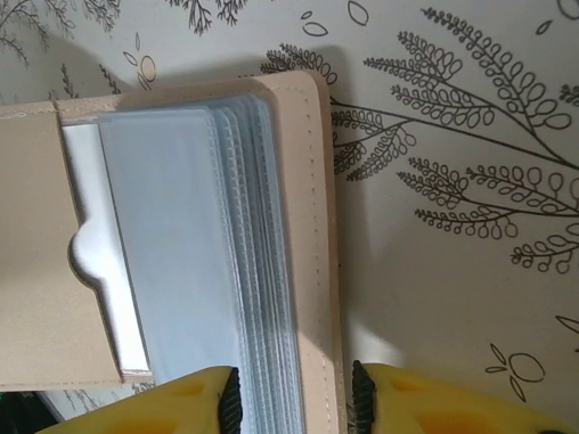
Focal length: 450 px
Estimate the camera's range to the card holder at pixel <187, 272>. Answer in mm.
117
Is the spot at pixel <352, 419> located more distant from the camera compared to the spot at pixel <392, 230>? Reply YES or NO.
YES.
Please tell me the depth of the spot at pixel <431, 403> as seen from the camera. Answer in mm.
72
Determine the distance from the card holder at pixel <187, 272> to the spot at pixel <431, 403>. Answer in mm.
69
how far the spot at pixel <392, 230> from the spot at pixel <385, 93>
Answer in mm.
27
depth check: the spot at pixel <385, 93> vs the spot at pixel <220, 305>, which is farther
spot at pixel <220, 305>
